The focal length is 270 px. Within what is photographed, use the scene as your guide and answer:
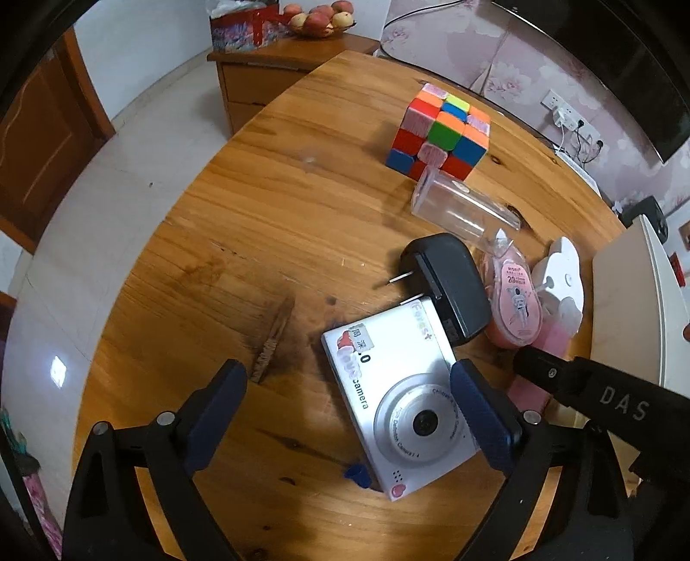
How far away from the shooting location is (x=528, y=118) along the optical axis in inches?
30.76

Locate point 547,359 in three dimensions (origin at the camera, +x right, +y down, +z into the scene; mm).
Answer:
(105, 37, 106)

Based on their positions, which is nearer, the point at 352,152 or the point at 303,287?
the point at 303,287

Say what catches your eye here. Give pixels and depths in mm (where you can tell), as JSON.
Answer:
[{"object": "black plug charger", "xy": [449, 285], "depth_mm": 124}, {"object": "colour cube", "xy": [438, 131], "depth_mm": 131}, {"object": "wooden table", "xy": [268, 224], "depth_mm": 146}, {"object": "clear plastic case", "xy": [462, 209]}]

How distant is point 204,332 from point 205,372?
2.1cm

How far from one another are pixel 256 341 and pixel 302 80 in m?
0.247

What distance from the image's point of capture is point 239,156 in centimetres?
15.9

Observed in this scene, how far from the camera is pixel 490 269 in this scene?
146 millimetres

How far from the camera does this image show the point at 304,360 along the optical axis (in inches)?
4.95

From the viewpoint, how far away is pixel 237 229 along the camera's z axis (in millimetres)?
142

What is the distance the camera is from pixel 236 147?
0.532ft

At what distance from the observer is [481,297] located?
0.417 ft

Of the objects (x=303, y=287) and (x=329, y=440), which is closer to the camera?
(x=329, y=440)

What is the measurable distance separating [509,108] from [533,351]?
4.017ft

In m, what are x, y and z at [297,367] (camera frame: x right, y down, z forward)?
(-0.024, 0.038, 0.124)

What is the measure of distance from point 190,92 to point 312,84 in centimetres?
165.2

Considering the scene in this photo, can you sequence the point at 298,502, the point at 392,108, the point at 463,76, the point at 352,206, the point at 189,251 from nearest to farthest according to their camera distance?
1. the point at 298,502
2. the point at 189,251
3. the point at 352,206
4. the point at 392,108
5. the point at 463,76

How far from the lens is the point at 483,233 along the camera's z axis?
0.132m
